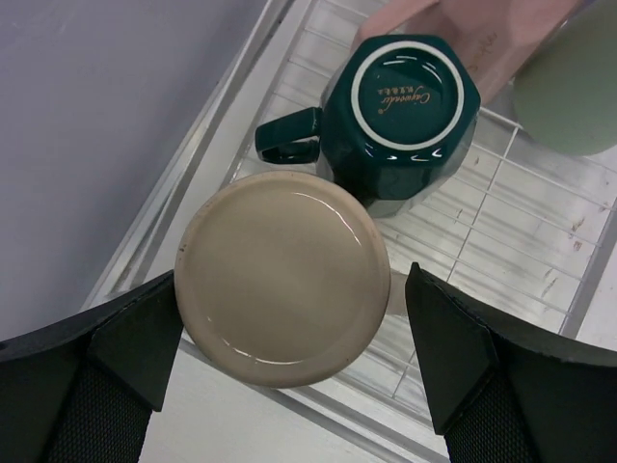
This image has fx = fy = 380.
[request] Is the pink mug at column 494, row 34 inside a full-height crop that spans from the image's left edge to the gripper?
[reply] no
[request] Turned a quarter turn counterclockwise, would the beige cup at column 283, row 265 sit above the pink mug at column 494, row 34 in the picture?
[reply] no
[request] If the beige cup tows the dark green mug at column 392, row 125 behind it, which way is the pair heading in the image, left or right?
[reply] left
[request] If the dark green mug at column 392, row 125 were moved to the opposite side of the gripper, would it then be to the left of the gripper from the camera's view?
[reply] yes
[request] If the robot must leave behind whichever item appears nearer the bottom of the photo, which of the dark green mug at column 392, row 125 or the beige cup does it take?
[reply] the dark green mug
